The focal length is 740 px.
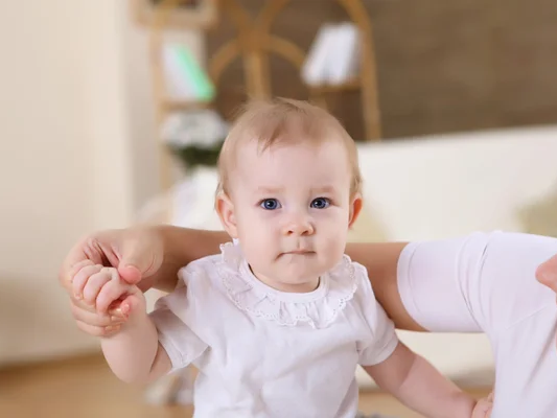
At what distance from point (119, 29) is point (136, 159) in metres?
0.60

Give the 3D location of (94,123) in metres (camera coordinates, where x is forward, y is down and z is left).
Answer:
(3.44, -0.39, 0.85)

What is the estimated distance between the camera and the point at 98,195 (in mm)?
3485

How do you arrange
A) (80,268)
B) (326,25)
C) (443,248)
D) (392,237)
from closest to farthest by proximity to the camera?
(80,268), (443,248), (392,237), (326,25)

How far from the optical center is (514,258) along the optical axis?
103 cm

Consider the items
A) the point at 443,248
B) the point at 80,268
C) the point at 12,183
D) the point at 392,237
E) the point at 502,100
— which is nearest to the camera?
the point at 80,268

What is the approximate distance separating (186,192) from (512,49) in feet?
7.11

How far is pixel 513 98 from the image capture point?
151 inches

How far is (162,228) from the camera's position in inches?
41.2

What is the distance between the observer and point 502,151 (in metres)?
2.25

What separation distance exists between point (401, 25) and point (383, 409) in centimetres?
300

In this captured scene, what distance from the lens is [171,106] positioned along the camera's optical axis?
3338mm

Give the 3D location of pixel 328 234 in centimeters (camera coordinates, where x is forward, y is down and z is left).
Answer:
(91, 3, -6)

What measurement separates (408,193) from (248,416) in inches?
55.7

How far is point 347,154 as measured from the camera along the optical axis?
0.95m

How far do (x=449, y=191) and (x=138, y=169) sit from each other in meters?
1.75

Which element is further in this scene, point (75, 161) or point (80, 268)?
point (75, 161)

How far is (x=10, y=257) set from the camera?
3284mm

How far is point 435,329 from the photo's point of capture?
1.09 meters

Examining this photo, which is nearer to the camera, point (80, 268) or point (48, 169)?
point (80, 268)

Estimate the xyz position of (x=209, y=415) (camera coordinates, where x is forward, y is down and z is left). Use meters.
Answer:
(0.95, 0.26, 0.09)

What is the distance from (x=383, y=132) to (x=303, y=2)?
0.94 meters

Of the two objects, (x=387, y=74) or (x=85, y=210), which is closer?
(x=85, y=210)
